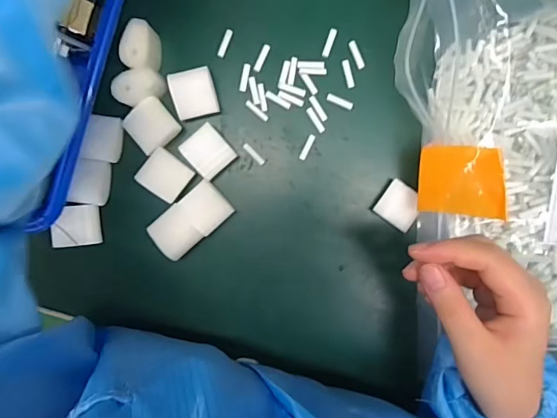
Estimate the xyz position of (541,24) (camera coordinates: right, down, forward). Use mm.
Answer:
(213, -149, 343)

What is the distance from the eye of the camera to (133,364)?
0.815ft

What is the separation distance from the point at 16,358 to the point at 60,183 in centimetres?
17.9

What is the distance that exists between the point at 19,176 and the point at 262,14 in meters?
0.230

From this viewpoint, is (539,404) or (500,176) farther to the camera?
(500,176)

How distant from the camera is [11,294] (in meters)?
0.214

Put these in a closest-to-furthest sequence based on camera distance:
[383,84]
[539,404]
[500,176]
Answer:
1. [539,404]
2. [500,176]
3. [383,84]

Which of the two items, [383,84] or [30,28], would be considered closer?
[30,28]

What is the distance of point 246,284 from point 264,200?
75 millimetres

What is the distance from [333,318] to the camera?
0.382 meters

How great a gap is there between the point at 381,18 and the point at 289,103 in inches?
4.07

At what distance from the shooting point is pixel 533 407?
0.250 m

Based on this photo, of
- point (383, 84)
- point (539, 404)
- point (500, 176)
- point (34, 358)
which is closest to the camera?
point (34, 358)

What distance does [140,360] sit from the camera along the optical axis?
0.257 meters

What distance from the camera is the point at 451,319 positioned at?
0.765 feet

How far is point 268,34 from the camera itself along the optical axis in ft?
1.213

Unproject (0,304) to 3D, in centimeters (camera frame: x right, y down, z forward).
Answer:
(-12.7, 4.4, 20.8)

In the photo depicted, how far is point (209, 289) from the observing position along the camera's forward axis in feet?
1.254

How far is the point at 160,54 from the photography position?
0.367 metres

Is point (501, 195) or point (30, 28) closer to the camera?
point (30, 28)

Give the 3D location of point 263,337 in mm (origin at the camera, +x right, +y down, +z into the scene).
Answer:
(-12, 114, 384)

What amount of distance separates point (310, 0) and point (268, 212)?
18.0cm

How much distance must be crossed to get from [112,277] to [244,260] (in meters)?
0.116
